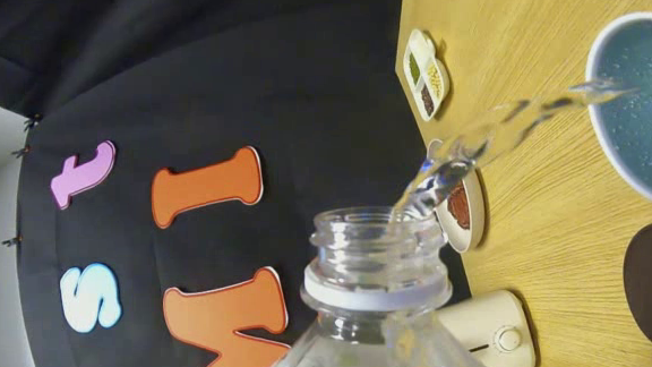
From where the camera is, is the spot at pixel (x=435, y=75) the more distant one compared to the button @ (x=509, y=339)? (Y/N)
Y.

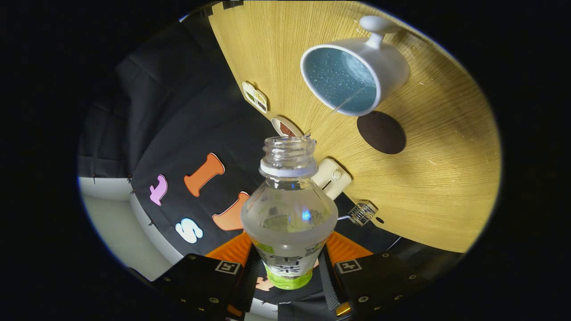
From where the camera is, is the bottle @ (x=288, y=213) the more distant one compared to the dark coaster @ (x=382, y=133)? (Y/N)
N.

